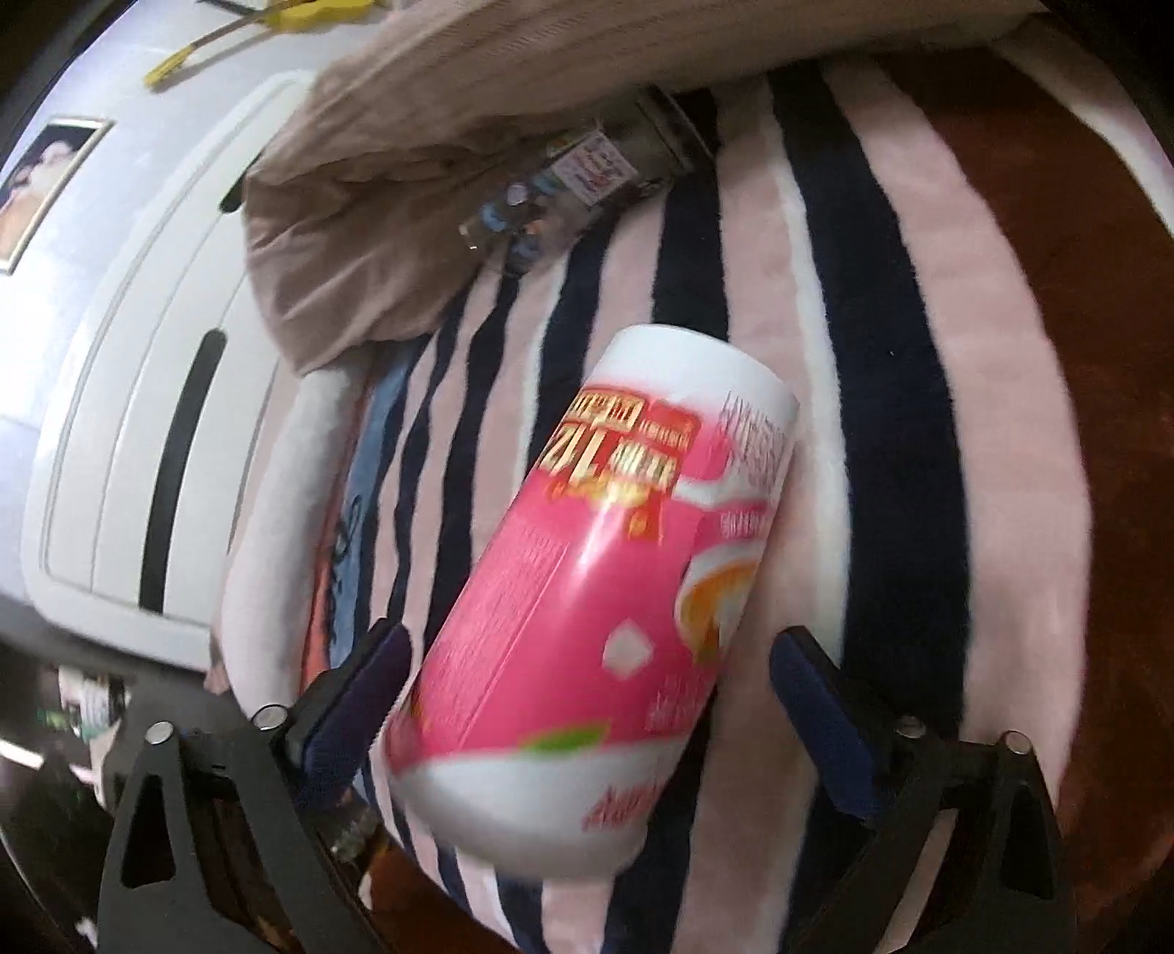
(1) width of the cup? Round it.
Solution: 6 cm
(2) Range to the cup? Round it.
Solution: 8 cm
